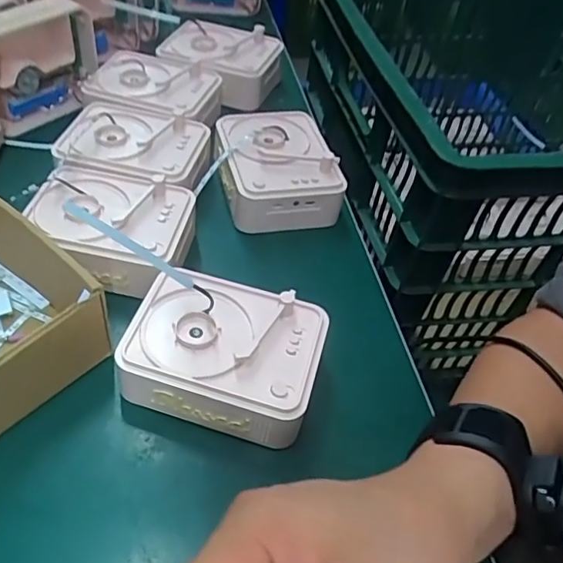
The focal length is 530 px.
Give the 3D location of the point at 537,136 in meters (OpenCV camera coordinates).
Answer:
(0.429, -0.241, 1.013)

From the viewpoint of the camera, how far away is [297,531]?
17.9 cm

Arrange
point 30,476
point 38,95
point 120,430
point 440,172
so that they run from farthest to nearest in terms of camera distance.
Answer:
1. point 38,95
2. point 440,172
3. point 120,430
4. point 30,476

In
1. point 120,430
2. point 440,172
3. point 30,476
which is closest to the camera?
point 30,476

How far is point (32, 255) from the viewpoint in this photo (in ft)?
1.181

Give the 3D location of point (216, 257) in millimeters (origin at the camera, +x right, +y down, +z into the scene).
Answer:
(-59, -20, 472)

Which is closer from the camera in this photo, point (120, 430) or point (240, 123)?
point (120, 430)

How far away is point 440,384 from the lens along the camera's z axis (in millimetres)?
713

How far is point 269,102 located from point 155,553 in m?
0.506

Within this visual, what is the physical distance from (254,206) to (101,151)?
0.146m

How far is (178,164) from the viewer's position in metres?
0.471

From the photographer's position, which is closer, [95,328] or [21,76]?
[95,328]

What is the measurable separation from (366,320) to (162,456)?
20.6 cm

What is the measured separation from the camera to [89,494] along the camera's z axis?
0.302 metres

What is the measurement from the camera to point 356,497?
0.636ft

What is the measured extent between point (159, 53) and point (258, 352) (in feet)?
1.328

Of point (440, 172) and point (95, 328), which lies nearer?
point (95, 328)

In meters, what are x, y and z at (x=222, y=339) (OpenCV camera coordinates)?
(-0.039, 0.039, 0.347)

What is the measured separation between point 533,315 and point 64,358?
1.015 feet

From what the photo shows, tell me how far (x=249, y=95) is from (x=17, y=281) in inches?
13.52

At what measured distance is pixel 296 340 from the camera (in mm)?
357

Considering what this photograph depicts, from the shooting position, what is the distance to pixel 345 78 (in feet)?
2.252

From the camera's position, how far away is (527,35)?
866 millimetres
